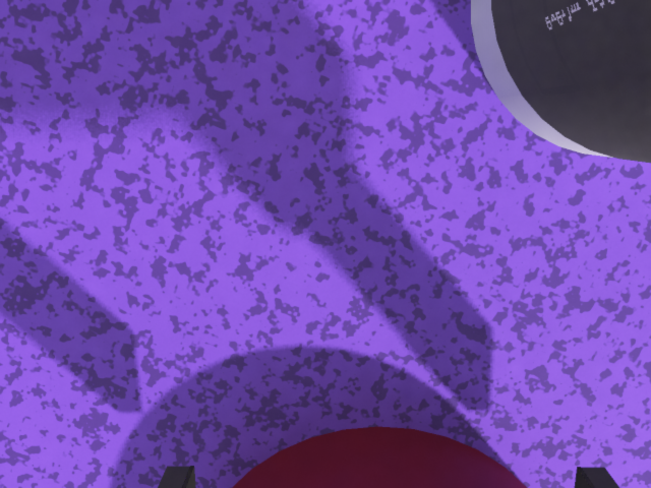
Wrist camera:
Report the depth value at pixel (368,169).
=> Roughly 0.121 metres
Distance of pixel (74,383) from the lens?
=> Roughly 0.132 metres
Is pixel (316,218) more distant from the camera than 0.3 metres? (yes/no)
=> No
